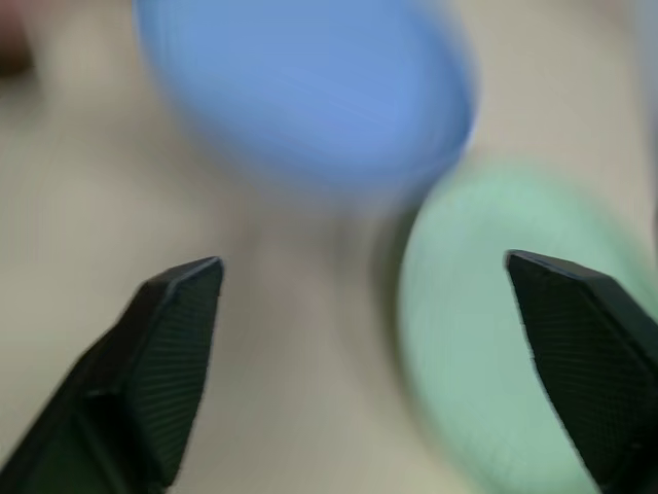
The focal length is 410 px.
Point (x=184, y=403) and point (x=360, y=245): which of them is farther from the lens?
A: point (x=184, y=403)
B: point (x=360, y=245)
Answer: B: point (x=360, y=245)
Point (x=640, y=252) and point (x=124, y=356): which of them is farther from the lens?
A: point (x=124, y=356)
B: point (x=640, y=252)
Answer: B: point (x=640, y=252)
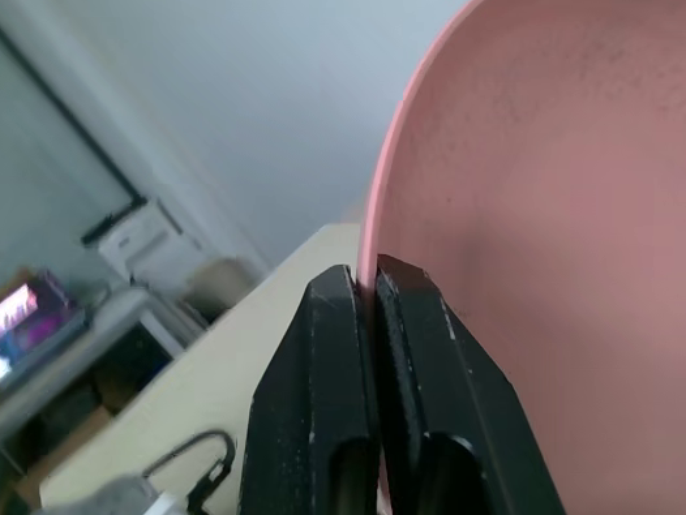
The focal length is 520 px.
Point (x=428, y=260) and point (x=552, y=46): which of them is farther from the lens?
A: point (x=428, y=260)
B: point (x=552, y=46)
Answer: B: point (x=552, y=46)
